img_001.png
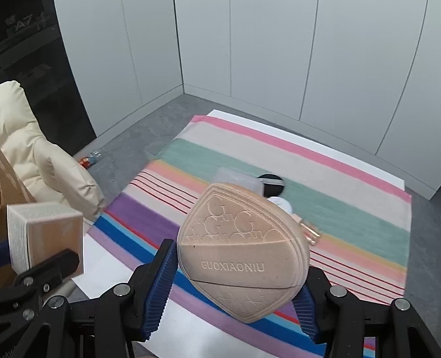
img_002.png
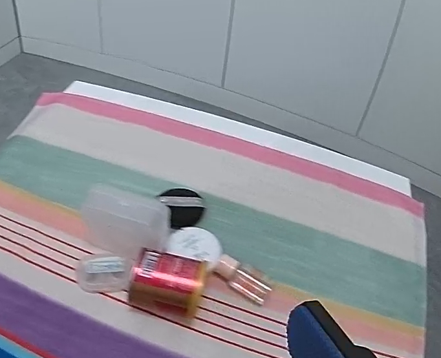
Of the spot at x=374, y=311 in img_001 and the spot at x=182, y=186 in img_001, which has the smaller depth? The spot at x=374, y=311 in img_001 sits closer.
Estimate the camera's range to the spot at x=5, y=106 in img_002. I'd say 1233mm.
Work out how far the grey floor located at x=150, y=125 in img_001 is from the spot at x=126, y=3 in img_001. Roughly 790mm in a straight line.
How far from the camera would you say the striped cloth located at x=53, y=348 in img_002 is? Maybe 312mm.
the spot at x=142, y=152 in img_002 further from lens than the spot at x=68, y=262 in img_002 Yes.
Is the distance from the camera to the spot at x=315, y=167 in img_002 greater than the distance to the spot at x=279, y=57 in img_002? No.
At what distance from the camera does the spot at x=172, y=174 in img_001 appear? Its depth is about 473mm.
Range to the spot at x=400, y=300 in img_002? The camera is 410mm from the spot at x=400, y=300 in img_002.
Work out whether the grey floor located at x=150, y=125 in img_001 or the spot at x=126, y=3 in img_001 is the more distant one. The more distant is the grey floor located at x=150, y=125 in img_001.
